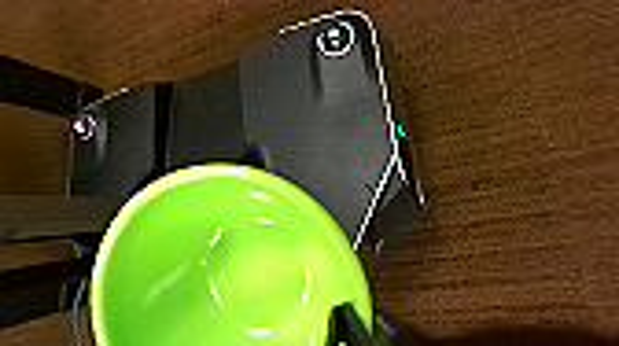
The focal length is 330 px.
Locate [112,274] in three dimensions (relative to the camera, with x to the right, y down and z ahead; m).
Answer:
(-0.083, 0.043, 0.141)

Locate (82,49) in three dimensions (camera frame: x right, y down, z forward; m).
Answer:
(-0.726, -0.397, 1.068)

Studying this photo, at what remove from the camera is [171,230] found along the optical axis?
0.505ft

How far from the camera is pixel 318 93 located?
0.49 m

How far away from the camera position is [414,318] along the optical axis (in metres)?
0.71

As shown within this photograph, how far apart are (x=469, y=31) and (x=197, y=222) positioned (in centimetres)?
70.0

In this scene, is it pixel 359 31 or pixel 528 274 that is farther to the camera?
pixel 528 274

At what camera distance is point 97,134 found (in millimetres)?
666

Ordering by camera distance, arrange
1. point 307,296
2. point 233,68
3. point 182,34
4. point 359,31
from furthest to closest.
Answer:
point 182,34
point 233,68
point 359,31
point 307,296

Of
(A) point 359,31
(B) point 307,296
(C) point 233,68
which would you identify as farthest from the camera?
(C) point 233,68

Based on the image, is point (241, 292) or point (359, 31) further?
point (359, 31)

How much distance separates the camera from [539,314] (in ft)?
2.05

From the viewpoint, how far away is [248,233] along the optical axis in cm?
16.3

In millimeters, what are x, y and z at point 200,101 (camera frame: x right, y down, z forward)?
(-206, -137, 634)

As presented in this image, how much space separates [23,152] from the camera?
3.831ft

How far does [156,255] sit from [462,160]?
640mm

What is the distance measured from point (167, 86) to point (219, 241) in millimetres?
587

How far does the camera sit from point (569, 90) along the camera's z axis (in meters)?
0.61

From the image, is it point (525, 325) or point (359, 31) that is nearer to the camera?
point (359, 31)

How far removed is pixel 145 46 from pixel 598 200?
1.14 m

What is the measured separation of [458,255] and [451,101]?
0.31 m

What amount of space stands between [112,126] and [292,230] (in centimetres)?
64.1

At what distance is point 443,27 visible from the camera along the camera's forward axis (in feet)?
2.23
